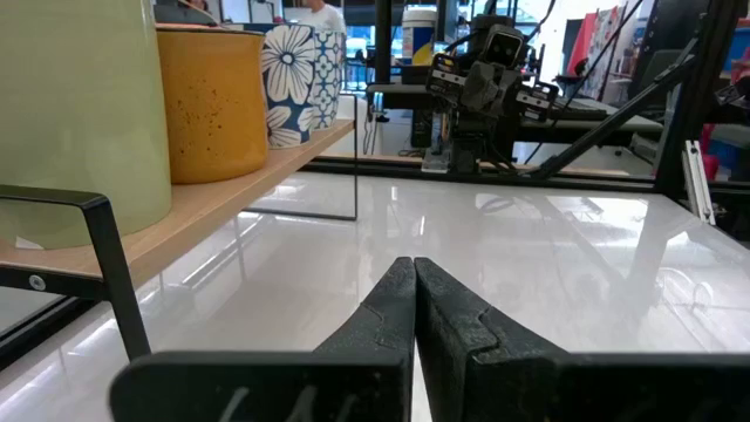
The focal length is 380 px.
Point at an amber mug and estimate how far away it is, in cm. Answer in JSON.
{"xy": [212, 80], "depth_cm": 23.8}
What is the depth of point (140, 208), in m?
0.190
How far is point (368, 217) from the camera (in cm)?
59.3
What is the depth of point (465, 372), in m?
0.061
